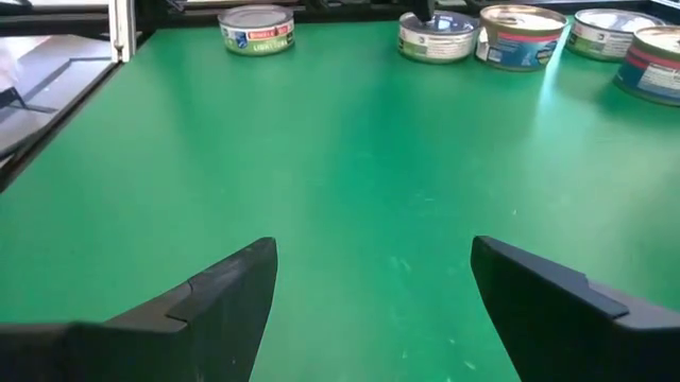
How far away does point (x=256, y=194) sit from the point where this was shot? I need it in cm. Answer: Its depth is about 21.5 cm.
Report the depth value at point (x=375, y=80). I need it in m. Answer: Point (x=375, y=80) sits about 0.341 m away.
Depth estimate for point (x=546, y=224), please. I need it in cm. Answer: Maybe 19.5 cm.
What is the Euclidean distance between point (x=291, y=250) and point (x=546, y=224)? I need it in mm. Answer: They're about 144 mm apart.
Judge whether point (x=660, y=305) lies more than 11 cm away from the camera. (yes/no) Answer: Yes.
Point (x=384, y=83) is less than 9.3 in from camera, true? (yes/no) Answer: No.
